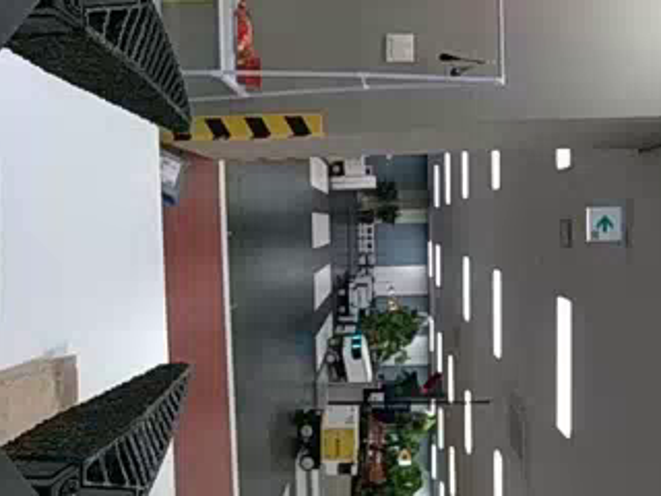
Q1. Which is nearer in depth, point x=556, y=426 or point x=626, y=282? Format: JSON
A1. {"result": "point x=626, y=282"}

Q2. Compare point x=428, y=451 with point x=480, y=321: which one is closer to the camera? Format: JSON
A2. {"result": "point x=480, y=321"}

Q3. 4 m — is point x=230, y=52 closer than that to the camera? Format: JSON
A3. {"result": true}

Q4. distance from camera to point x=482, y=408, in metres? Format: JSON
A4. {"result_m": 7.37}

